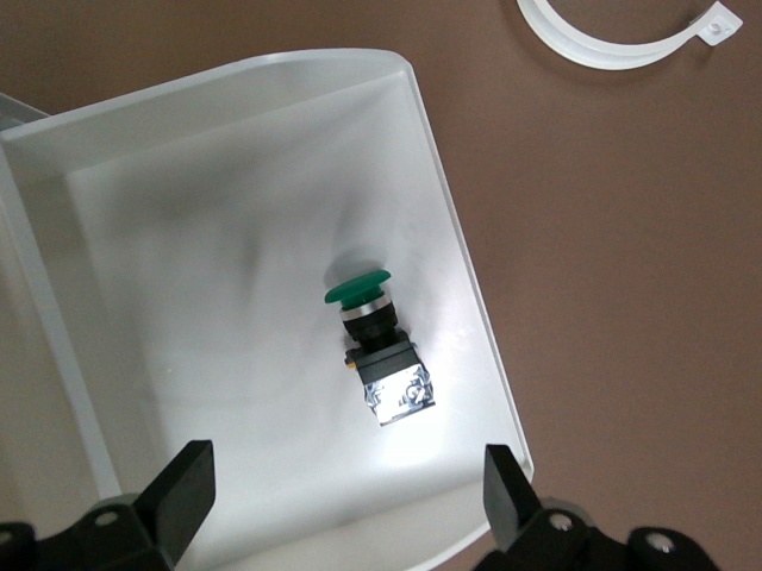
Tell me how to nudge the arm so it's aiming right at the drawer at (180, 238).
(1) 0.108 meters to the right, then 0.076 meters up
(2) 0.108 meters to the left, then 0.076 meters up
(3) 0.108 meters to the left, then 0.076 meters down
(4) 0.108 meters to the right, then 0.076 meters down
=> 2
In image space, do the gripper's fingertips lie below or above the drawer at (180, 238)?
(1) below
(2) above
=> 1
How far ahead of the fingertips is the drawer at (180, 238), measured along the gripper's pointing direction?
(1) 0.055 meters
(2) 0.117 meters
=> 2
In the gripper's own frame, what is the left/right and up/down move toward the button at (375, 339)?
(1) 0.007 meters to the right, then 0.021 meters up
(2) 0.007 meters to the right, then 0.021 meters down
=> 1
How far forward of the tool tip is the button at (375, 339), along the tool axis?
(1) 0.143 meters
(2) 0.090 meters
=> 2
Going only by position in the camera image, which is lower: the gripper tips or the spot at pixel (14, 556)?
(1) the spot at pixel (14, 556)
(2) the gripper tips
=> 1
